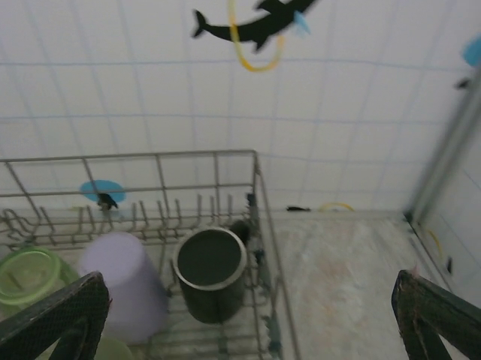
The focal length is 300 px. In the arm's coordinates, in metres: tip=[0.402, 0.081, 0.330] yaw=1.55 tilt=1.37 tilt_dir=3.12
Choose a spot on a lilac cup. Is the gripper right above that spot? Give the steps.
Lilac cup: pixel (124, 289)
Going straight down, the gripper lands: below the picture
Offset right in the picture ≈ -0.119 m
Offset up in the picture ≈ 0.106 m
Picture right, in the arm's axes = (cos(yaw), sin(yaw)) = (cos(1.55), sin(1.55)) = (0.021, 1.000)
Picture up, in the arm's axes = (-sin(yaw), cos(yaw)) = (-1.000, 0.021)
Move = offset right × picture right + offset up × picture up = -0.119 × (0.021, 1.000) + 0.106 × (-1.000, 0.021) = (-0.108, -0.117) m
Goal = tip + move = (0.402, 0.081) + (-0.108, -0.117) = (0.294, -0.036) m
Length of the move = √((-0.108)² + (-0.117)²) = 0.159 m
Lined up (within 0.02 m)? 0.159 ≥ 0.02, so no
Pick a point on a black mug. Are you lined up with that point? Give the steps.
Black mug: pixel (210, 274)
Going straight down, the gripper lands: below the picture
Offset right in the picture ≈ -0.039 m
Offset up in the picture ≈ 0.133 m
Picture right, in the arm's axes = (cos(yaw), sin(yaw)) = (cos(1.55), sin(1.55)) = (0.021, 1.000)
Picture up, in the arm's axes = (-sin(yaw), cos(yaw)) = (-1.000, 0.021)
Move = offset right × picture right + offset up × picture up = -0.039 × (0.021, 1.000) + 0.133 × (-1.000, 0.021) = (-0.134, -0.036) m
Goal = tip + move = (0.402, 0.081) + (-0.134, -0.036) = (0.268, 0.045) m
Length of the move = √((-0.134)² + (-0.036)²) = 0.139 m
Lined up (within 0.02 m)? 0.139 ≥ 0.02, so no
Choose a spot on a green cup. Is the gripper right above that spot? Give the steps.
Green cup: pixel (28, 274)
Going straight down, the gripper lands: below the picture
Offset right in the picture ≈ -0.244 m
Offset up in the picture ≈ 0.138 m
Picture right, in the arm's axes = (cos(yaw), sin(yaw)) = (cos(1.55), sin(1.55)) = (0.021, 1.000)
Picture up, in the arm's axes = (-sin(yaw), cos(yaw)) = (-1.000, 0.021)
Move = offset right × picture right + offset up × picture up = -0.244 × (0.021, 1.000) + 0.138 × (-1.000, 0.021) = (-0.143, -0.241) m
Goal = tip + move = (0.402, 0.081) + (-0.143, -0.241) = (0.259, -0.160) m
Length of the move = √((-0.143)² + (-0.241)²) = 0.280 m
Lined up (within 0.02 m)? 0.280 ≥ 0.02, so no
